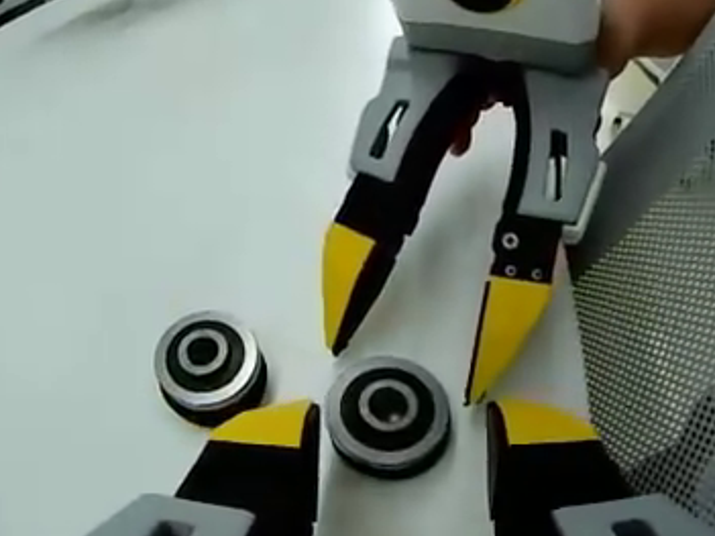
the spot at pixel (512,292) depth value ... 13.8 centimeters
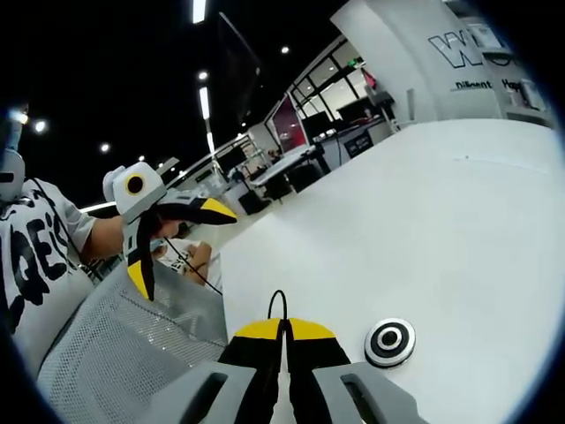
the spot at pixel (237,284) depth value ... 33.2 centimeters
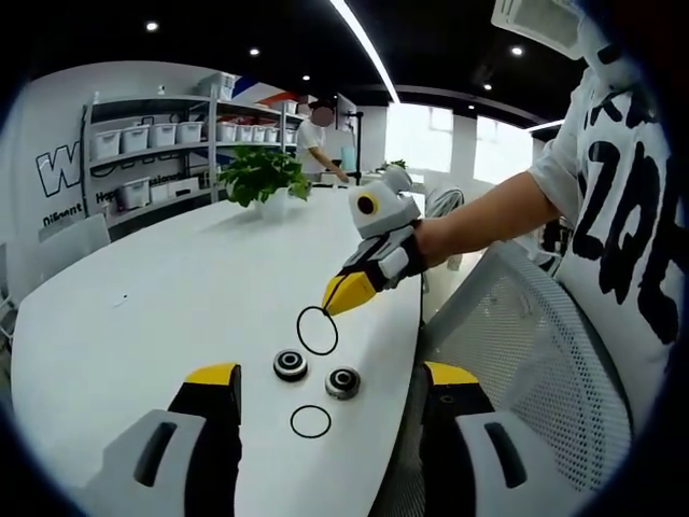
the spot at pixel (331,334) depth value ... 33.7 centimeters
